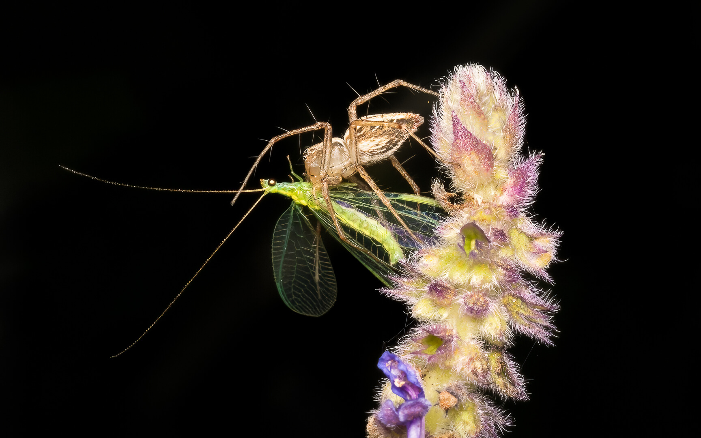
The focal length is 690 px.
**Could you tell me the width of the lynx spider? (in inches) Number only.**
0.4

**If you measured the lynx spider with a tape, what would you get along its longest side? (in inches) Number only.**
0.6

